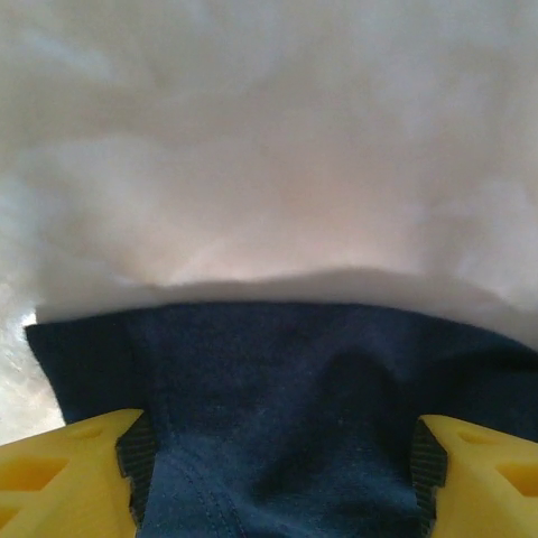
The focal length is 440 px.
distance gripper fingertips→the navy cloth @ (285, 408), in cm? 0.6 centimeters
